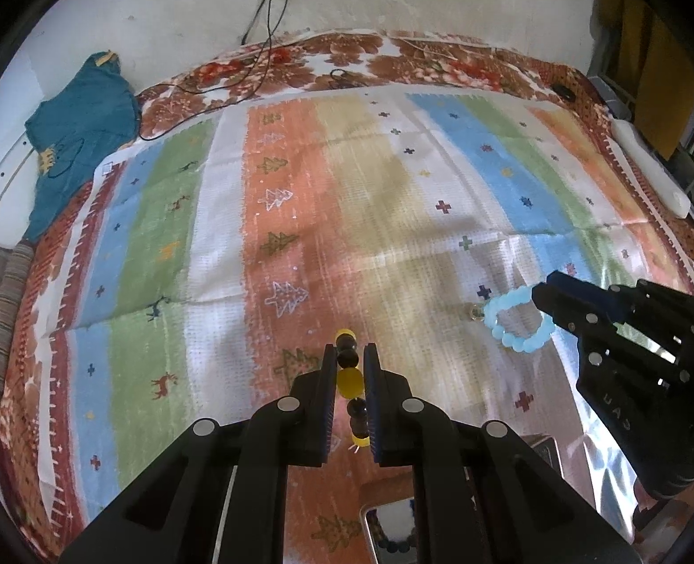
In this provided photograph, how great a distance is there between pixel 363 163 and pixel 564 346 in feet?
1.085

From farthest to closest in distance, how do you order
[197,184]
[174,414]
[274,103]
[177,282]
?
[274,103] → [197,184] → [177,282] → [174,414]

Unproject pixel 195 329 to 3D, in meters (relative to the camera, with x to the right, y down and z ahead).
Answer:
(-0.147, 0.045, 0.233)

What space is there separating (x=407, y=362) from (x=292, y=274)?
5.38 inches

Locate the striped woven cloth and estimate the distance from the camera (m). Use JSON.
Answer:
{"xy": [388, 193], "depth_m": 0.311}

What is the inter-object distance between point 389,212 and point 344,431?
8.94 inches

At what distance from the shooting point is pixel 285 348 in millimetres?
232

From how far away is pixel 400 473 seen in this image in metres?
0.180

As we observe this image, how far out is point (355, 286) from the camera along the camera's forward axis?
25.9 centimetres

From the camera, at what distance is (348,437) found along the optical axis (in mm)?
194

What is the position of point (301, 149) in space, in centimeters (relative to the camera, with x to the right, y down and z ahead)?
(-6.7, -19.1, 35.8)

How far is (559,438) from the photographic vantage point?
0.545 feet

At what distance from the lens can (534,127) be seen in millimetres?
433

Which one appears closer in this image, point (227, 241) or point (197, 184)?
point (227, 241)

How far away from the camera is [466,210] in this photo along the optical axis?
297mm

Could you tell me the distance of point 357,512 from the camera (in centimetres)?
16.0

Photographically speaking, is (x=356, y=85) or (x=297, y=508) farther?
(x=356, y=85)

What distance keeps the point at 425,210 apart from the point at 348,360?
228 mm
